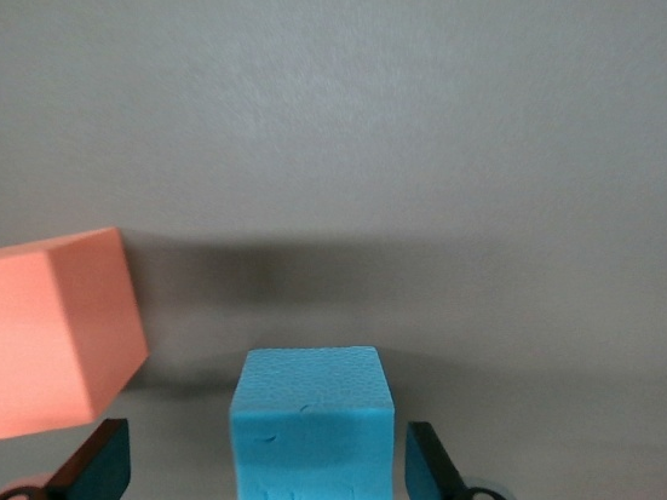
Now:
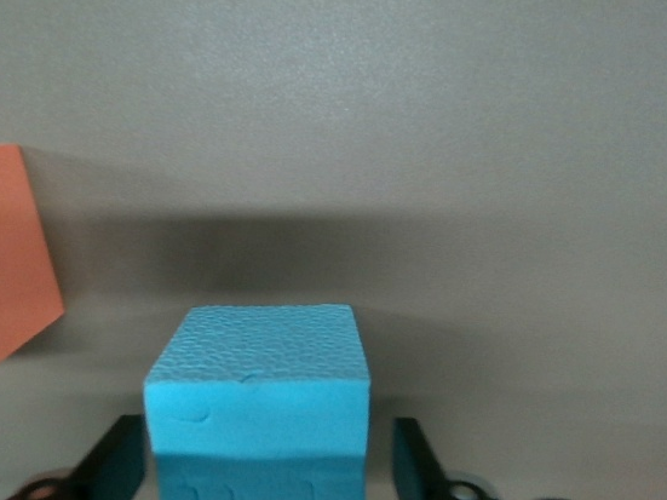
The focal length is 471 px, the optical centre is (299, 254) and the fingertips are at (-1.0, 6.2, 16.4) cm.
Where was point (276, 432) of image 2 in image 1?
[326, 449]
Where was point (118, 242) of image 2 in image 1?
[191, 300]
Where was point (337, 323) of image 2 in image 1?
[366, 363]
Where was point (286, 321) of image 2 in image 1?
[325, 361]
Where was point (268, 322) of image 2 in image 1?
[311, 363]
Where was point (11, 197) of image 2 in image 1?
[115, 271]
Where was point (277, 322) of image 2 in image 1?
[319, 362]
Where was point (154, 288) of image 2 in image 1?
[217, 335]
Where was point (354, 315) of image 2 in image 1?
[378, 355]
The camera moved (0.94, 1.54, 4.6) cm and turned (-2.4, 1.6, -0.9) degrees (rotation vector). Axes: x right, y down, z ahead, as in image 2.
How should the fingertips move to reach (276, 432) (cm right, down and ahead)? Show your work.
Same point in image 1: (326, 449)
Lens distortion: small
Corrected for the turn = (326, 449) rotated by (2.4, -1.6, 0.9) degrees = (310, 426)
Shift in x = 310 - 276 = 34 px
Pixels from centre = 310 - 299 = 11 px
Depth = (focal length * move right - pixels from centre * move ahead) / shift = (471 * 0.94 - 11 * 4.6) / 34 = (442.74 - 50.6) / 34 = 392.14 / 34 = 11.5 cm
Right of the camera = (x - centre x) * depth / focal length = (276 - 299) * 11.5 / 471 = -0.6 cm
Down from the camera = (y - centre y) * depth / focal length = (432 - 254) * 11.5 / 471 = 4.3 cm
From the fingertips = (right, down, depth) - fingertips = (-0.6, 4.3, 11.5) - (-1.0, 6.2, 16.4) = (0.4, -1.9, -4.9) cm
Would the fingertips close on that exact spot? no
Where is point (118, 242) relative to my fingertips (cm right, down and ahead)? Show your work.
Same point in image 1: (191, 300)
Lens distortion: small
Corrected for the turn = (191, 300) rotated by (2.4, -1.6, 0.9) degrees = (177, 279)
Shift in x = 177 - 118 = 59 px
Pixels from centre = 177 - 299 = -122 px
Depth = (focal length * move right - pixels from centre * move ahead) / shift = (471 * 0.94 - (-122) * 4.6) / 59 = (442.74 - (-561.2)) / 59 = 1003.94 / 59 = 17.0 cm
Right of the camera = (x - centre x) * depth / focal length = (118 - 299) * 17.0 / 471 = -6.5 cm
Down from the camera = (y - centre y) * depth / focal length = (242 - 254) * 17.0 / 471 = -0.4 cm
From the fingertips = (right, down, depth) - fingertips = (-6.5, -0.4, 17.0) - (-1.0, 6.2, 16.4) = (-5.5, -6.6, 0.6) cm
Would the fingertips close on that exact spot? no
